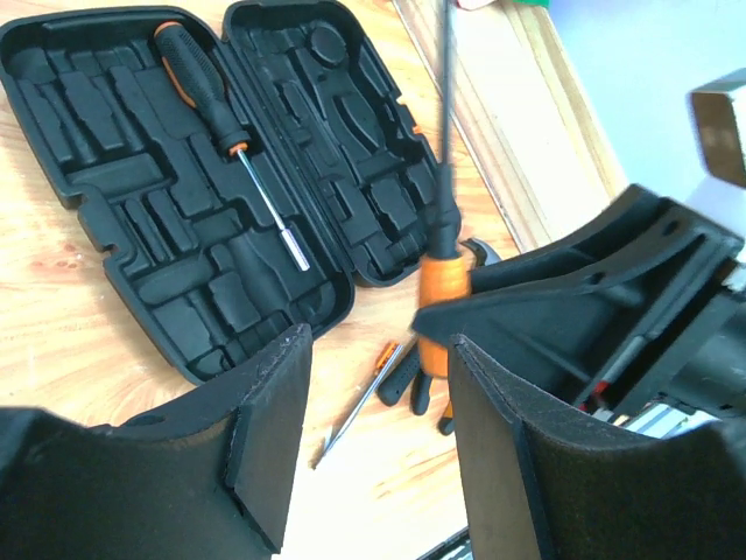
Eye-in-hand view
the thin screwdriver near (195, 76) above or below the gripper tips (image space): above
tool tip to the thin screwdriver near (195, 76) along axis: 0.229 metres
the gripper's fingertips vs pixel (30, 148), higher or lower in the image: lower
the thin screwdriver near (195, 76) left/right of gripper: left
